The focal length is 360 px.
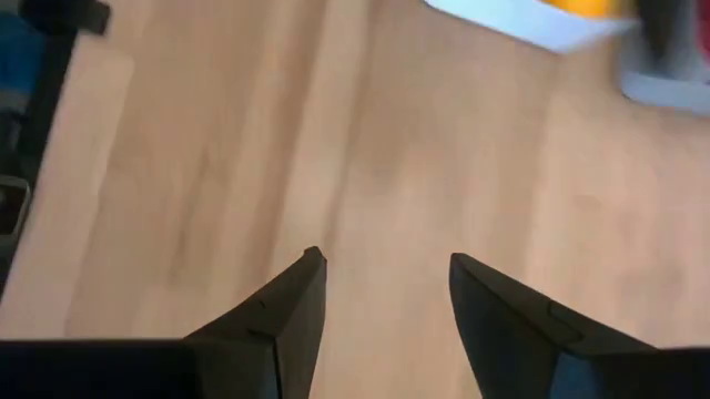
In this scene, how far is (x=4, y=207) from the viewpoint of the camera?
253 mm

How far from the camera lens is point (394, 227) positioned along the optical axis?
314 mm

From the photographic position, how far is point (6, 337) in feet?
0.835

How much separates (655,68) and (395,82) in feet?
0.812

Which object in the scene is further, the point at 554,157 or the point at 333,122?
the point at 554,157

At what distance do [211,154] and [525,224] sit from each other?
0.287 meters

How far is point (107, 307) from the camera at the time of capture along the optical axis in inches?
10.55

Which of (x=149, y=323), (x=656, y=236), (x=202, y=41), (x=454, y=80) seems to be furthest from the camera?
(x=656, y=236)

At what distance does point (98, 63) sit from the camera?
0.277 m

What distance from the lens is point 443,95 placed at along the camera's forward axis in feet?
1.086

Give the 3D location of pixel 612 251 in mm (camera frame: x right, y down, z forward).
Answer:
(256, 51, 356)

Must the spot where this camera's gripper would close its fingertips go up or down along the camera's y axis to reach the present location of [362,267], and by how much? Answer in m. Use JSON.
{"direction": "down", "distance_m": 0.039}

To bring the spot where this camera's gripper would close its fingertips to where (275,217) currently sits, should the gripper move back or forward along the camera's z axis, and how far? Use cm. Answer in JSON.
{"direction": "forward", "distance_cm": 18.7}

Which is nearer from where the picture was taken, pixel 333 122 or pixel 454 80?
pixel 333 122

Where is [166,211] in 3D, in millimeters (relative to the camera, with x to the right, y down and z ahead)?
(-149, 8, 280)

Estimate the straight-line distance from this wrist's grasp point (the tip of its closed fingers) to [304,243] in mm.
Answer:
198

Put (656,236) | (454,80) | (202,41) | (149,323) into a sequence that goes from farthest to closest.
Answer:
1. (656,236)
2. (454,80)
3. (202,41)
4. (149,323)

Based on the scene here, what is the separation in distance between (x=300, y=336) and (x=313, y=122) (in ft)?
0.835

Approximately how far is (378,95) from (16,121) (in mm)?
280

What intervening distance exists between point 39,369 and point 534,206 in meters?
0.367

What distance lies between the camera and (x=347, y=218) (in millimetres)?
307

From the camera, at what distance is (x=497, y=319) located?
3.06 inches

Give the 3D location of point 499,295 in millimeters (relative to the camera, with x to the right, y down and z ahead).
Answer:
(31, 21, 78)

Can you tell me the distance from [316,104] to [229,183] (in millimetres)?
99

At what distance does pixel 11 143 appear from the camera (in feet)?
0.858

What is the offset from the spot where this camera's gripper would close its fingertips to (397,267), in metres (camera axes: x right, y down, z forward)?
(0.025, 0.040, 0.204)
